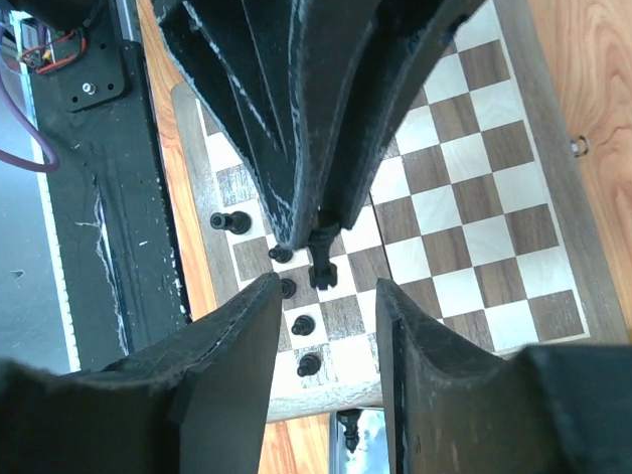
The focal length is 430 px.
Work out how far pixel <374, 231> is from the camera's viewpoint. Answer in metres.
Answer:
About 0.32 m from the camera.
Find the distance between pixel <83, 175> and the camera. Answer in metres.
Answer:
0.42 m.
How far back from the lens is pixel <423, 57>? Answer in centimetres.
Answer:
Its depth is about 11 cm.
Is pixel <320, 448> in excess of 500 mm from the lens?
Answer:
Nope.
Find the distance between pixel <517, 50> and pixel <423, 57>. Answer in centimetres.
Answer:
~24 cm
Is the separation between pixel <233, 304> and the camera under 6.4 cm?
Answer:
Nope.
